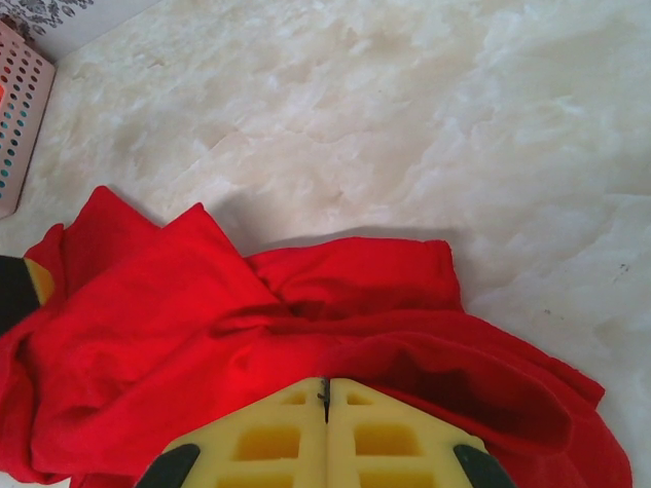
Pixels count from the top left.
Let me know the depth of the red t-shirt seen at x=204, y=337. Measure in cm.
~22.8 cm
At what distance from the camera does the spot at x=230, y=335 appear, in cm?
~22.7 cm
In this image, which is closer: the spot at x=129, y=85 or the spot at x=545, y=94?
the spot at x=545, y=94
